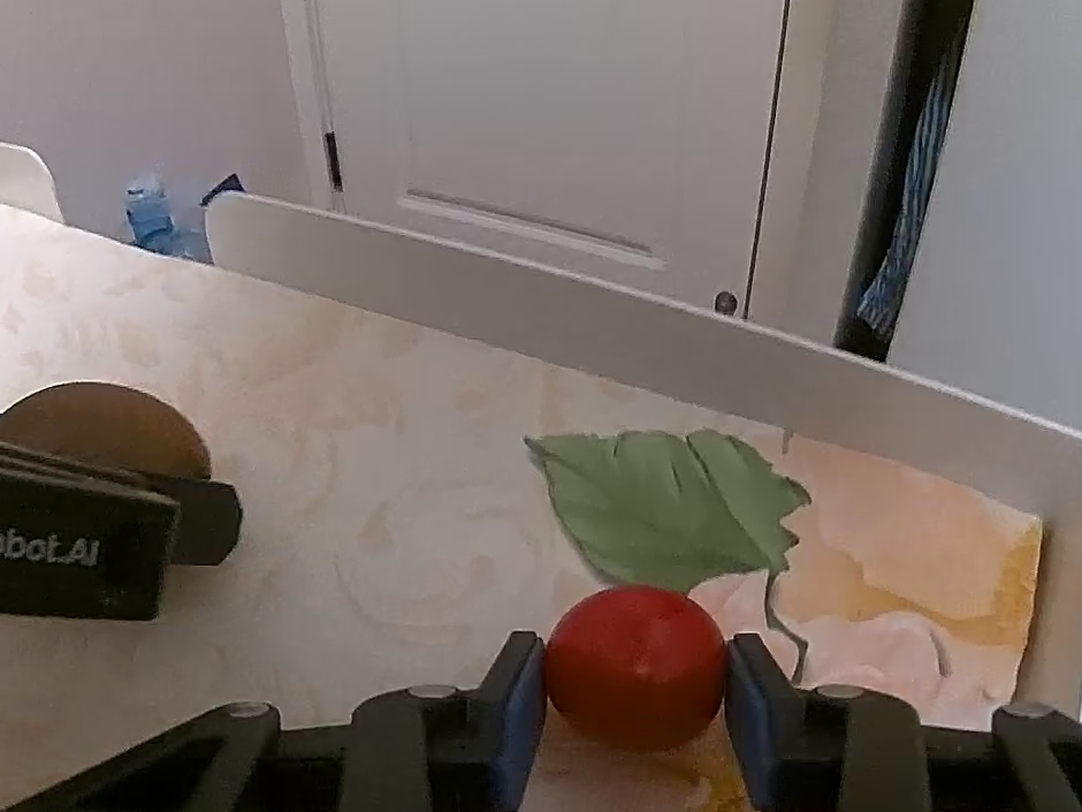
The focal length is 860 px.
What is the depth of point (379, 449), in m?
0.220
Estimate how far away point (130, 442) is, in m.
0.167
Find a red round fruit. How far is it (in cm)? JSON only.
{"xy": [632, 659], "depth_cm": 13.0}
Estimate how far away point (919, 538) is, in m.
0.194
